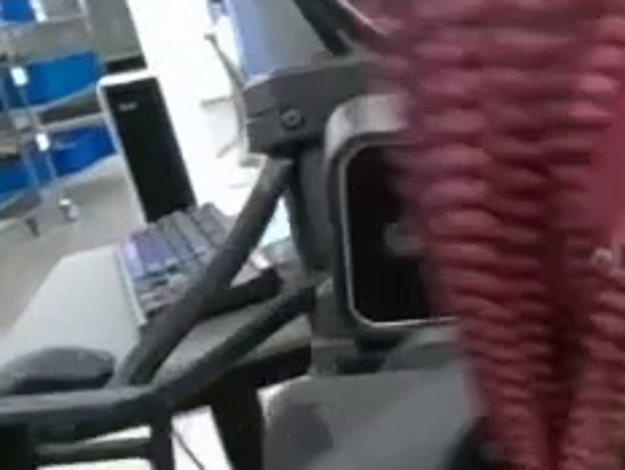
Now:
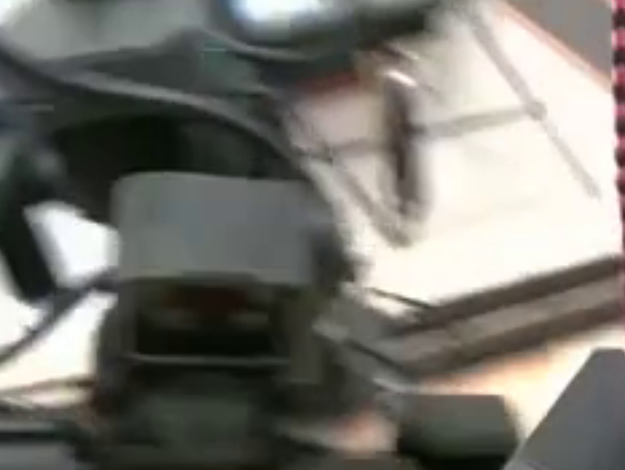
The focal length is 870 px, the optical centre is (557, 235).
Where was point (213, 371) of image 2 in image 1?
moved
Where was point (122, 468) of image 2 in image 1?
moved
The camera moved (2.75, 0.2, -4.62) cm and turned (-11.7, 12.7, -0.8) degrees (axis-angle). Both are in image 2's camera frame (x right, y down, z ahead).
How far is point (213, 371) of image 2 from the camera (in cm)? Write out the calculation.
In image 1: it moved, so can't triangulate
Depth ≈ 22.7 cm
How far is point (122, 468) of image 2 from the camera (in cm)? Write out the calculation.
In image 1: it moved, so can't triangulate
Depth ≈ 21.8 cm
